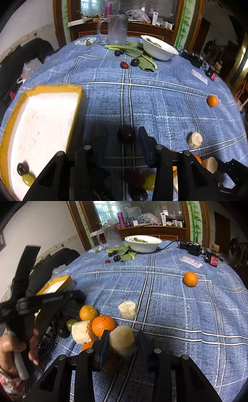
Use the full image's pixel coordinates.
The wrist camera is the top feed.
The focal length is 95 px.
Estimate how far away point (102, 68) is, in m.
0.228
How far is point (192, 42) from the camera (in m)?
0.730
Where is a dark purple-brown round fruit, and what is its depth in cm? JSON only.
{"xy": [126, 133], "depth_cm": 12.5}
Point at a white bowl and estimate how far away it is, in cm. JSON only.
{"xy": [159, 48], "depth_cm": 24.0}
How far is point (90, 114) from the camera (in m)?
0.160
